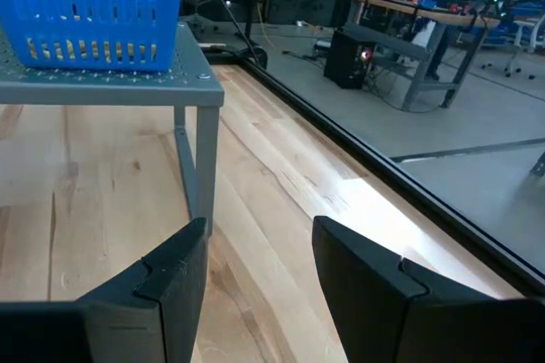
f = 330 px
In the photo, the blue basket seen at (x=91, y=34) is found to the left of the gripper.
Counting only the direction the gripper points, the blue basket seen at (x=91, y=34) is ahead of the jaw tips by 121mm.
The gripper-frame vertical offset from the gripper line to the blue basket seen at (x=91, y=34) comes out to 68mm up.
